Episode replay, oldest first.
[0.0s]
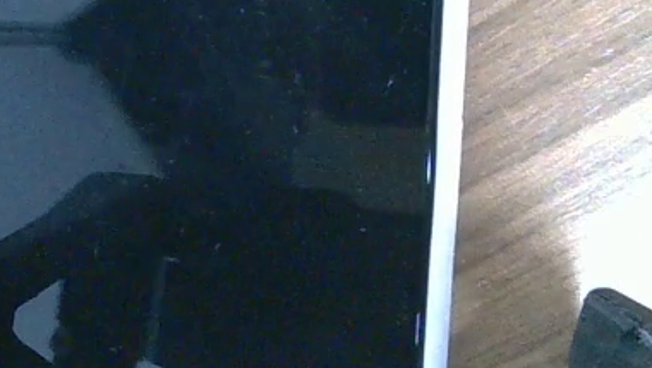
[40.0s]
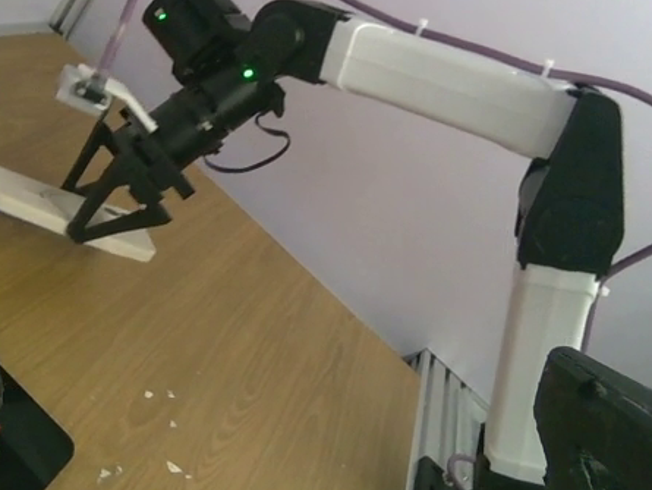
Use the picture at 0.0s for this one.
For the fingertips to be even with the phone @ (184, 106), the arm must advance 1.5 centimetres.
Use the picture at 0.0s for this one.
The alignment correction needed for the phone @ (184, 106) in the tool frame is 1.0 centimetres to the left and 2.9 centimetres up.
